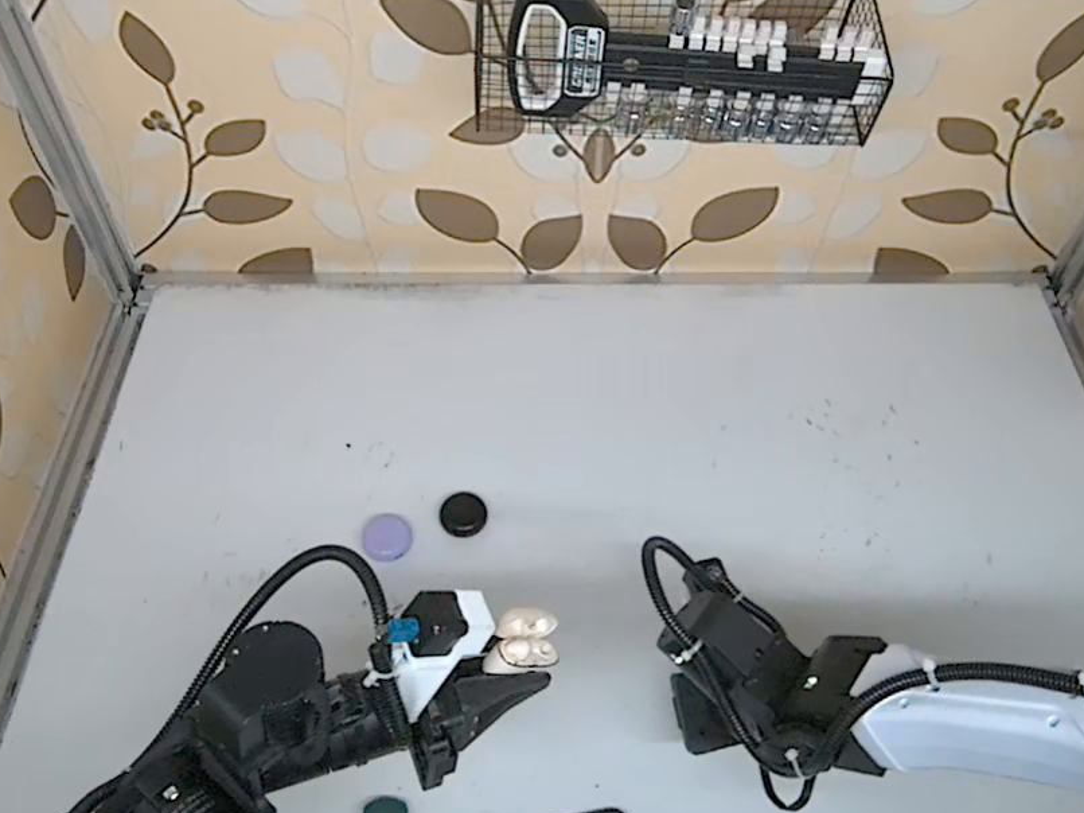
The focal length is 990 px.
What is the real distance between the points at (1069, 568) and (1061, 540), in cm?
4.3
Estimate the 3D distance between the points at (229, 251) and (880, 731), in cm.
95.1
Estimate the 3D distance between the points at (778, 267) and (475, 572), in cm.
56.5
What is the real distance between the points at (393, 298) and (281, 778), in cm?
70.0
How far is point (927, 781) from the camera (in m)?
0.590
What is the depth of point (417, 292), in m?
1.222
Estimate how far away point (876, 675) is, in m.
0.629
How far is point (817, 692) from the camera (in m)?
0.649
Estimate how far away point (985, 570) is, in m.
0.977
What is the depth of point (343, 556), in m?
0.631
